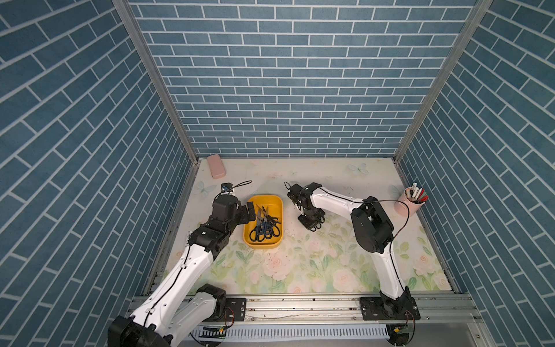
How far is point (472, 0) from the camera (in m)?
0.72
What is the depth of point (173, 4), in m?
0.72
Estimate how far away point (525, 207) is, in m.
0.60
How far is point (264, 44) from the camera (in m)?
0.81
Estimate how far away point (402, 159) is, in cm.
124.6
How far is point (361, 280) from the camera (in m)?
0.82
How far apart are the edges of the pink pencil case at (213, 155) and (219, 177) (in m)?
0.15
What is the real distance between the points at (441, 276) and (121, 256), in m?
1.18
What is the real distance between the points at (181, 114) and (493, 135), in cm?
125.3
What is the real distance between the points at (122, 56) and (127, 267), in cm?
73.0
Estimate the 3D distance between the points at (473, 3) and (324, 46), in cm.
50.9
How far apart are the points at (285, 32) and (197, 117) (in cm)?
57.6
